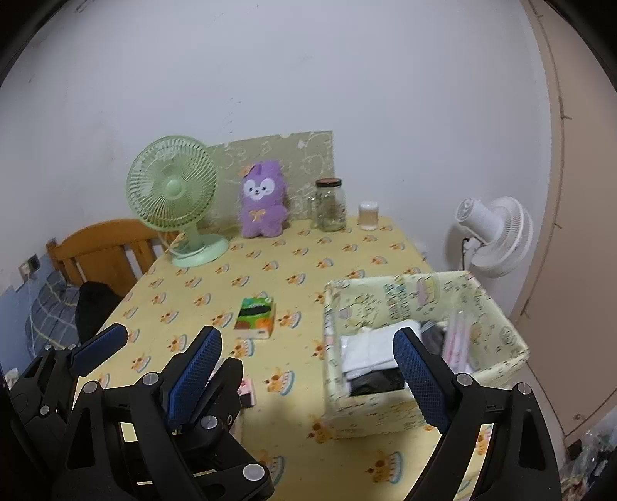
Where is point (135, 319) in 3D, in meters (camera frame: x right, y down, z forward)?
(-0.350, 0.110, 0.385)

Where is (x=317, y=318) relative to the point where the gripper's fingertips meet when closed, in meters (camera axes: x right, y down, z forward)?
(0.015, 0.046, 0.237)

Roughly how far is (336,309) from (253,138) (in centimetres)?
59.2

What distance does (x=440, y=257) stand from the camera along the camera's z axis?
84.1cm

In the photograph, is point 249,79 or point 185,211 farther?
point 249,79

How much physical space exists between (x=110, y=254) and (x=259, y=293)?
2.684 feet

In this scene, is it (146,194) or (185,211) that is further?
(185,211)

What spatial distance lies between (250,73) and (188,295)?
0.64 m

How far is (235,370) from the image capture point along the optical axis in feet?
0.35

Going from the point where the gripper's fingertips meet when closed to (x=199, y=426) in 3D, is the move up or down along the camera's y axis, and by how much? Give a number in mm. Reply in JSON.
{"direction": "down", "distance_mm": 20}

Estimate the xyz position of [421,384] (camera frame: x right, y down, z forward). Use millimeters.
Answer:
(45, 46, 77)

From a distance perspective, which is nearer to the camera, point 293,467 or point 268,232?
point 293,467

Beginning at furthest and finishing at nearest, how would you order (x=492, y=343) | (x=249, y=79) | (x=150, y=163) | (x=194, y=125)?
(x=194, y=125), (x=249, y=79), (x=150, y=163), (x=492, y=343)

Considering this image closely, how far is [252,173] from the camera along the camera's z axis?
0.64 m

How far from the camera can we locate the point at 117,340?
0.13 meters

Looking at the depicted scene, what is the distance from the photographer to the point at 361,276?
0.45 m

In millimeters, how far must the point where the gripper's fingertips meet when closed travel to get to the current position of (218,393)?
61

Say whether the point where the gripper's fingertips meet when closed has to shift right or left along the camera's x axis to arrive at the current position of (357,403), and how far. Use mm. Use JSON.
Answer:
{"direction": "right", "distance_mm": 34}

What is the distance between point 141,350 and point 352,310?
1.151 ft

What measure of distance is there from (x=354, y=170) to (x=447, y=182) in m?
0.34

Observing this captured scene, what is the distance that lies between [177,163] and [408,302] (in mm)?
496

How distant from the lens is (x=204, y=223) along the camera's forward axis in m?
0.76

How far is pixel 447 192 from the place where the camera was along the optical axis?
71.2 cm

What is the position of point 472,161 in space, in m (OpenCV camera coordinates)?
(0.601, -0.377, 0.646)

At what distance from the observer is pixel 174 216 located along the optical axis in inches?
18.08

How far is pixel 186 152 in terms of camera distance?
0.41 meters

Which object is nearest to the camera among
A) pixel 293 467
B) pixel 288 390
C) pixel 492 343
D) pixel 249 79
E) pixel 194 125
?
pixel 293 467
